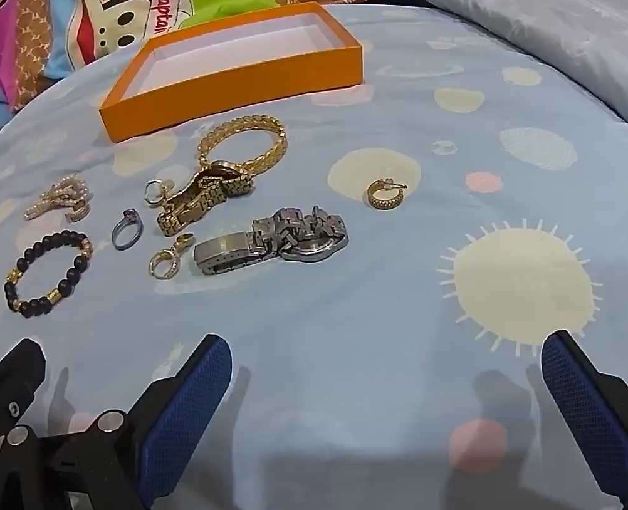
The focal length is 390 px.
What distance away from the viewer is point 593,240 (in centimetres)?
14.9

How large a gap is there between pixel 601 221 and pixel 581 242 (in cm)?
2.3

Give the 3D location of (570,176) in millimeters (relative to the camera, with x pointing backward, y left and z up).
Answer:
(-180, -142, 43)

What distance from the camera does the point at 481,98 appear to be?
0.245 m

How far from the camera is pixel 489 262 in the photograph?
152 millimetres

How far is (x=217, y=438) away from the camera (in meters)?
0.122

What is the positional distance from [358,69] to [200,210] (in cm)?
16.4

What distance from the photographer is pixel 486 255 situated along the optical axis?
15.5cm

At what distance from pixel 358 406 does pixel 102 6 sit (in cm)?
62.9

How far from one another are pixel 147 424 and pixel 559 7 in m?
0.547

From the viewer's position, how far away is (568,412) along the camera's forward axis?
3.24 inches

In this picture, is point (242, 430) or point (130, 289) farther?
point (130, 289)

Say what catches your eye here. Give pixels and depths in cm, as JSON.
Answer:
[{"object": "silver watch", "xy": [272, 240], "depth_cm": 16.7}]

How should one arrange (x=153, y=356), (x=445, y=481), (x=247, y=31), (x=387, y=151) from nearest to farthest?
(x=445, y=481) < (x=153, y=356) < (x=387, y=151) < (x=247, y=31)

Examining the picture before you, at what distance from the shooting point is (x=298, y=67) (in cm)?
25.9

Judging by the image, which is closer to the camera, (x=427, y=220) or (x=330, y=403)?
(x=330, y=403)

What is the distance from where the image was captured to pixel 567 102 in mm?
235

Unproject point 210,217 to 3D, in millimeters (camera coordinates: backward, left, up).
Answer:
(-197, 54, 19)
